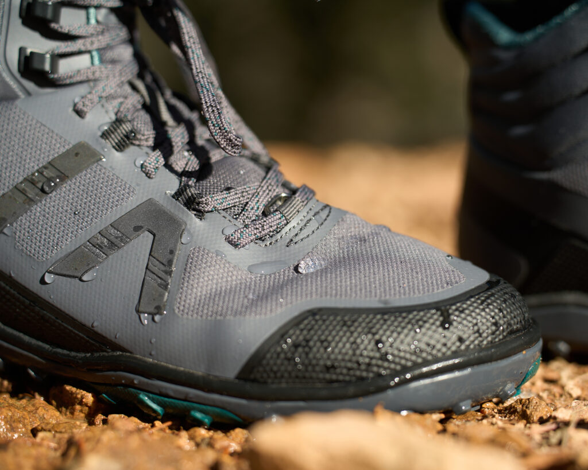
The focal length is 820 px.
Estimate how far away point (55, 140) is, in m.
0.26
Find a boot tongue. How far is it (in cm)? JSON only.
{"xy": [228, 175], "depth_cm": 27.6}
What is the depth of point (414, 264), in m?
0.26
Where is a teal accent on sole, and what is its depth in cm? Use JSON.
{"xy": [167, 405], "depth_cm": 25.5}
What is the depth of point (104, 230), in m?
0.26
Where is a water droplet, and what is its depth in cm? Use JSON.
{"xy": [267, 267], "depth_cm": 26.0}
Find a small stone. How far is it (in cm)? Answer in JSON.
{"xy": [529, 410], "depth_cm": 25.5}
